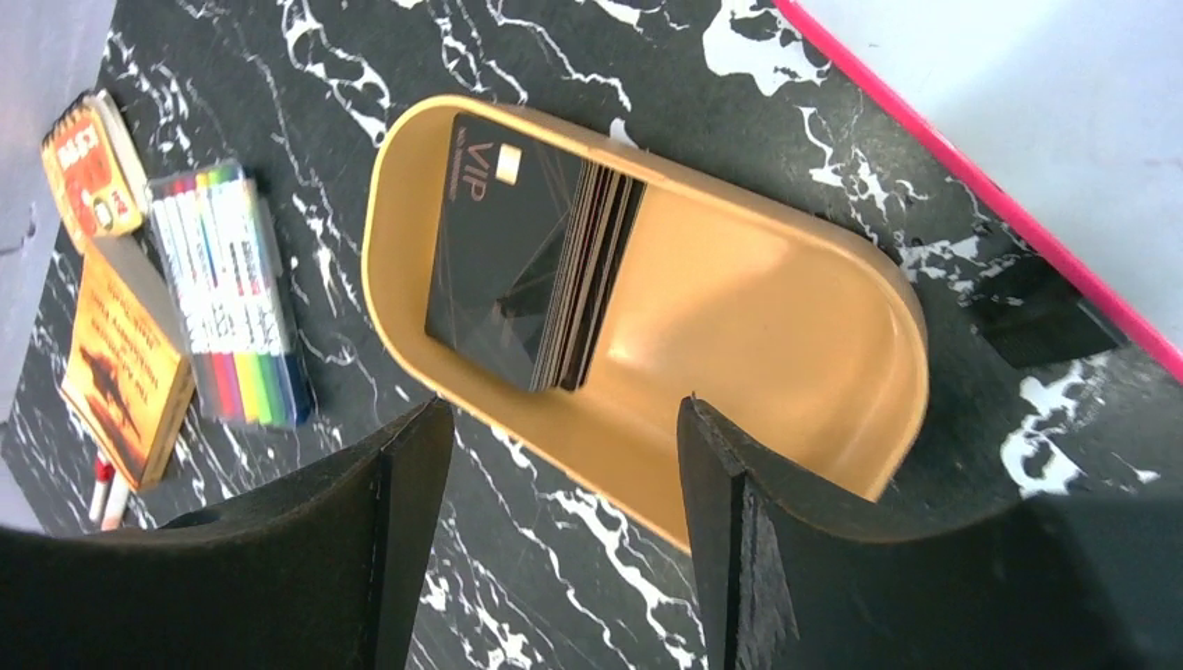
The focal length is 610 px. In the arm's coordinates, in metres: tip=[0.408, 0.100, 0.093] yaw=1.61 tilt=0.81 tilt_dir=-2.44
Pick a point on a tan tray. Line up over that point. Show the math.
Tan tray: pixel (762, 320)
Spot straight below the gripper: (684, 342)
Gap right in the image ≈ 0.026 m
Gap up in the image ≈ 0.011 m
Image right, in the arm's axes = (cos(yaw), sin(yaw)) = (cos(1.61), sin(1.61)) = (-0.039, 0.999)
Image up, in the arm's axes = (-sin(yaw), cos(yaw)) = (-0.999, -0.039)
Move = gap right · image right + gap up · image up = 0.026 · (-0.039, 0.999) + 0.011 · (-0.999, -0.039) = (-0.012, 0.026) m
New position = tip + move = (0.408, 0.100) + (-0.012, 0.026) = (0.396, 0.126) m
Distance to move = √((-0.012)² + 0.026²) = 0.029 m
Lined up before the move (within 0.02 m)? 0.029 ≥ 0.02, so no
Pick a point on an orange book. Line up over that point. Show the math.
Orange book: pixel (129, 376)
Spot straight below the gripper: (684, 342)
Gap right in the image ≈ -0.403 m
Gap up in the image ≈ -0.078 m
Image right, in the arm's axes = (cos(yaw), sin(yaw)) = (cos(1.61), sin(1.61)) = (-0.039, 0.999)
Image up, in the arm's axes = (-sin(yaw), cos(yaw)) = (-0.999, -0.039)
Move = gap right · image right + gap up · image up = -0.403 · (-0.039, 0.999) + (-0.078) · (-0.999, -0.039) = (0.094, -0.400) m
New position = tip + move = (0.408, 0.100) + (0.094, -0.400) = (0.502, -0.300) m
Distance to move = √(0.094² + (-0.400)²) = 0.411 m
Lined up before the move (within 0.02 m)? 0.411 ≥ 0.02, so no
